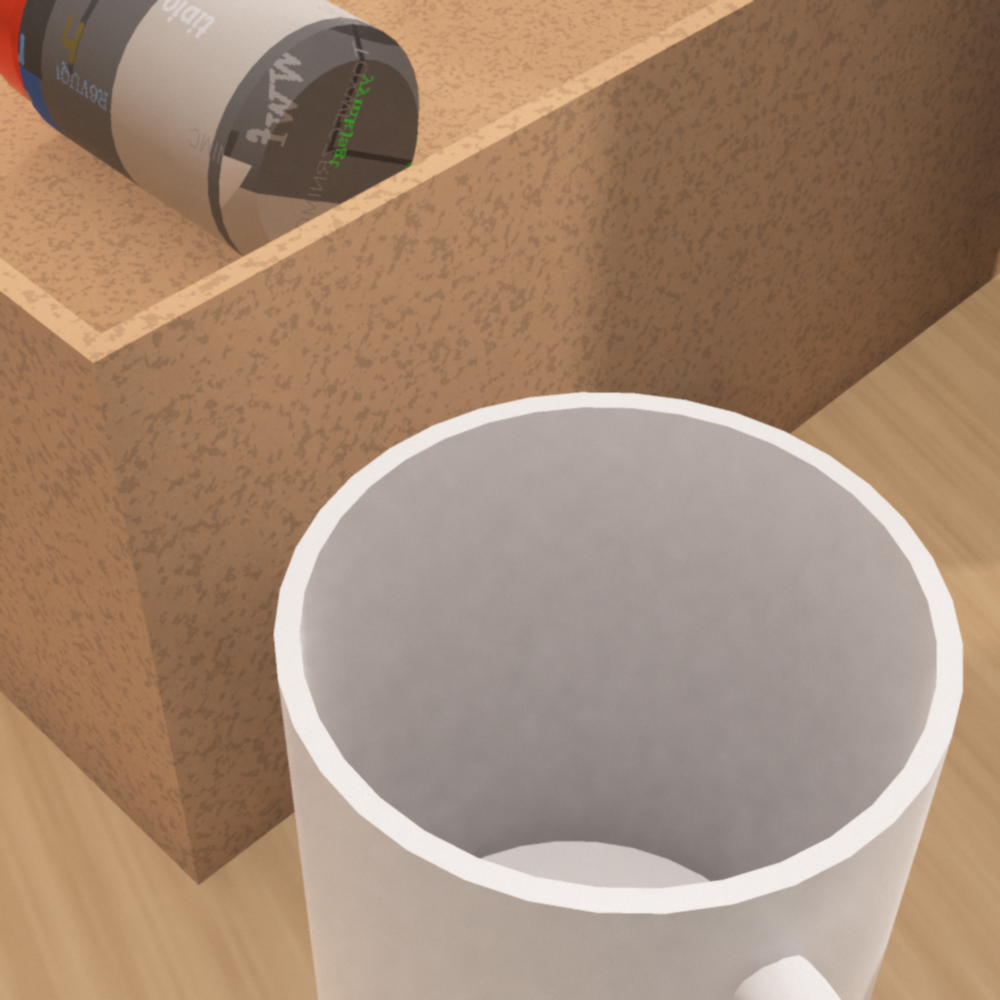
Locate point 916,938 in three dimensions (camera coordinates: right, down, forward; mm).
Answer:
(72, 76, 300)

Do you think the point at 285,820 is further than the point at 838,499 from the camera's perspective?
Yes

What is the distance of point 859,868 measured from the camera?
0.19 m

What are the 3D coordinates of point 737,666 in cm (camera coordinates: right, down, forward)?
(3.6, 2.5, 26.4)

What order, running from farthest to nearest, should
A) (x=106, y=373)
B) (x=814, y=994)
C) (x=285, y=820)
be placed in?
(x=285, y=820) > (x=106, y=373) > (x=814, y=994)

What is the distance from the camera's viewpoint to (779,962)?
0.636 ft

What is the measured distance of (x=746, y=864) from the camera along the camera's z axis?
0.29m

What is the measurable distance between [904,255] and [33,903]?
0.23m

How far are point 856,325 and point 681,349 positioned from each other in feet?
0.23

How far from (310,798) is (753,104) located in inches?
6.41

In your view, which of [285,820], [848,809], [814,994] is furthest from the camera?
[285,820]

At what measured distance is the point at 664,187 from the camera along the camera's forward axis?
300mm

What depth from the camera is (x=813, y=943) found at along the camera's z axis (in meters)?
0.20

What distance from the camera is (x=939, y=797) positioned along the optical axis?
321mm

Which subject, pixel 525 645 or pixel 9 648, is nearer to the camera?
pixel 525 645

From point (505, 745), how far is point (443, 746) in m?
0.01

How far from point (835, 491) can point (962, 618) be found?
0.14 metres

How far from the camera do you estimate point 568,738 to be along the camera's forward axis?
288 mm

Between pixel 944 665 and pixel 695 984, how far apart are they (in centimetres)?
4.8

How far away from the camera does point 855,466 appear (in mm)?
385

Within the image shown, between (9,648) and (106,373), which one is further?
(9,648)

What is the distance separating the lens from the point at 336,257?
246 mm

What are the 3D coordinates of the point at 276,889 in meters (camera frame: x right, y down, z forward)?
(-0.039, 0.069, 0.306)
